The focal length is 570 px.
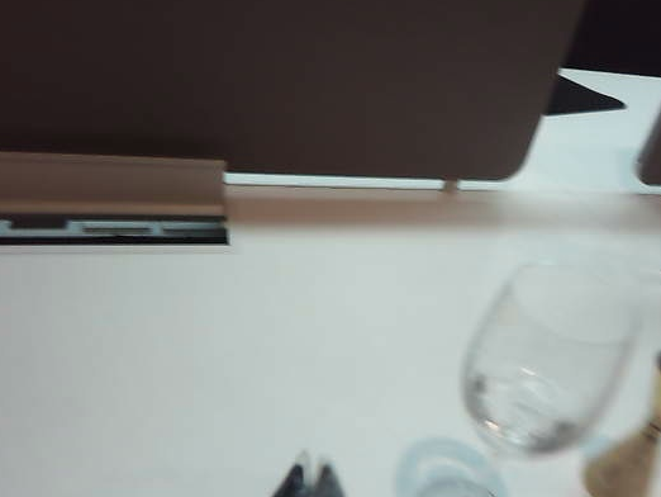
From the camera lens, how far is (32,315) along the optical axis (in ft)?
1.65

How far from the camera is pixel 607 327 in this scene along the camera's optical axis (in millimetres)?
286

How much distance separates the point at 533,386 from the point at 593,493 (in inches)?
8.16

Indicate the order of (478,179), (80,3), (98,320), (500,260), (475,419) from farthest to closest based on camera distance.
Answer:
(478,179) → (500,260) → (80,3) → (98,320) → (475,419)

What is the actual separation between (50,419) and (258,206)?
343 millimetres

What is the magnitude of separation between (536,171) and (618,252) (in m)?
0.22

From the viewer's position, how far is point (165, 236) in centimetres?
61.8

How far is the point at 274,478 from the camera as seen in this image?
399 millimetres

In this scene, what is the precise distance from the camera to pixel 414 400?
1.543 feet

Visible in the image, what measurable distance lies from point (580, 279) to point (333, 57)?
443mm

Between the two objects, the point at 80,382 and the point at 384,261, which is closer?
the point at 80,382

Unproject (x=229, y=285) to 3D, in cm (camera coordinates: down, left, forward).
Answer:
(3.6, 9.7, 56.5)

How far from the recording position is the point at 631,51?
2.39 metres

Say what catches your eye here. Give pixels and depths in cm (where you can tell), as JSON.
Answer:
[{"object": "wine glass", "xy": [540, 361]}, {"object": "jigger", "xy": [654, 446], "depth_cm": 38.5}]

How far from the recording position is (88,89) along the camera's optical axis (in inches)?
24.47

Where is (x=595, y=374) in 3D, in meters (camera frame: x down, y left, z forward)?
(0.060, -0.125, 0.265)

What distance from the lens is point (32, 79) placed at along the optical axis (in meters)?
0.61

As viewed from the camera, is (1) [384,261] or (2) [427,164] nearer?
(1) [384,261]
